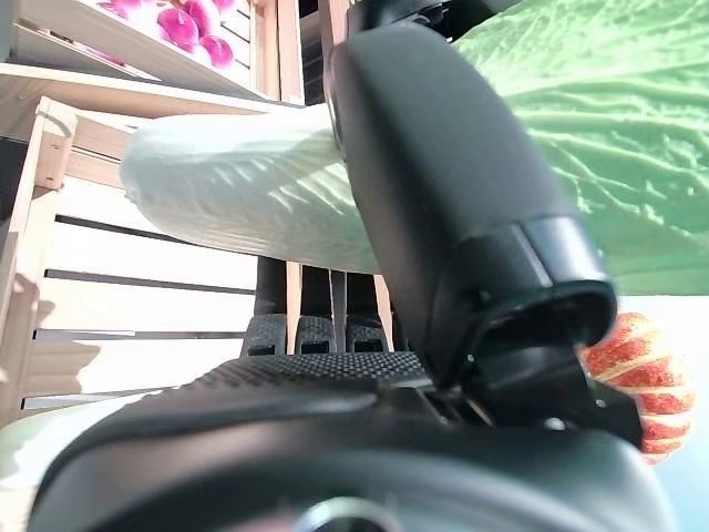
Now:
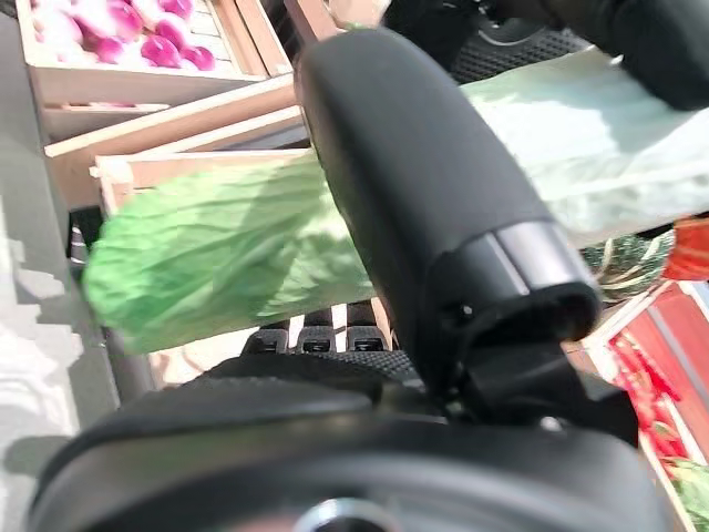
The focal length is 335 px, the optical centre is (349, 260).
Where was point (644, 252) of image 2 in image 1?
hidden
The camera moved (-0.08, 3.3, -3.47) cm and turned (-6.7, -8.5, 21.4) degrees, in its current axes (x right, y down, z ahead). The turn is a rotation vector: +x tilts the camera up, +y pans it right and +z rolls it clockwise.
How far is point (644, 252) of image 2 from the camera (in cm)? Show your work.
Match in image 1: hidden, so can't triangulate
Depth by eye ≈ 38.3 cm
